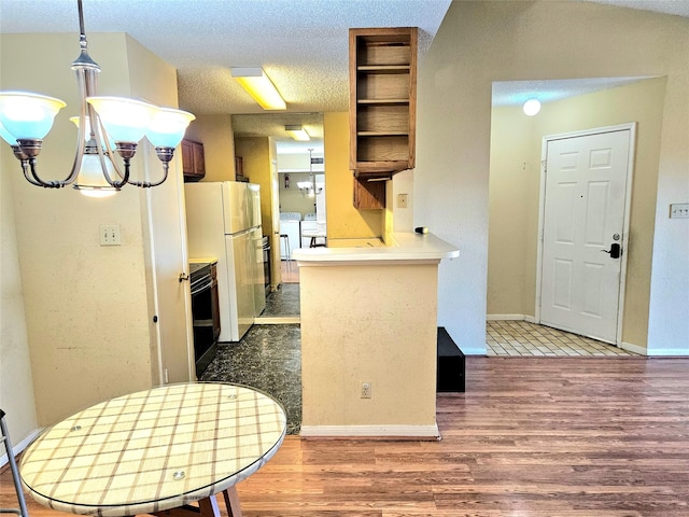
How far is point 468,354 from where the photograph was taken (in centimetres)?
376

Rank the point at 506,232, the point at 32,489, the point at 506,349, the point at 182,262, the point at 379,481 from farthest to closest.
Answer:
1. the point at 506,232
2. the point at 506,349
3. the point at 182,262
4. the point at 379,481
5. the point at 32,489

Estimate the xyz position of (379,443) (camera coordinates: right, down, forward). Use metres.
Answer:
(0.20, 1.07, 2.42)

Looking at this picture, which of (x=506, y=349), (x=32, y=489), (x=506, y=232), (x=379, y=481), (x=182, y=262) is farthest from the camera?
(x=506, y=232)

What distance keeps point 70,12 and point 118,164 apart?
0.74 metres

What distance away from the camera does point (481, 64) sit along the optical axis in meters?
3.46

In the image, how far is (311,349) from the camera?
2.40 m

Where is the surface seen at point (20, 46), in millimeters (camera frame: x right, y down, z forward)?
(-1737, -1136, 2232)

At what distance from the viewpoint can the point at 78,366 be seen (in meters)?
2.48

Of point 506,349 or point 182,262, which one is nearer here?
point 182,262

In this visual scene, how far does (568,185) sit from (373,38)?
9.33ft

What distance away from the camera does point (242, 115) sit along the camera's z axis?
4637mm

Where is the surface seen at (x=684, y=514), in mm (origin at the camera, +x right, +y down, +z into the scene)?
(1519, 1143, 1858)

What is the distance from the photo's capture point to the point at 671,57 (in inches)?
133

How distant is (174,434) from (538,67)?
12.2 ft

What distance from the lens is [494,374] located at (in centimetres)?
337

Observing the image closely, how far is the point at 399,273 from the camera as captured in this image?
233 centimetres

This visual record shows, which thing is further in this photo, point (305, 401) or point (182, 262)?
point (182, 262)

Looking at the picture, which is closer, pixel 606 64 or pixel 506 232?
pixel 606 64

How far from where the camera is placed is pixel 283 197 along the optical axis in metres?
9.65

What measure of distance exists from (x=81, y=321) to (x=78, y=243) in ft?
1.50

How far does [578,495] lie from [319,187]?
7879 millimetres

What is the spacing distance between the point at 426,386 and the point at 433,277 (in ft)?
2.13
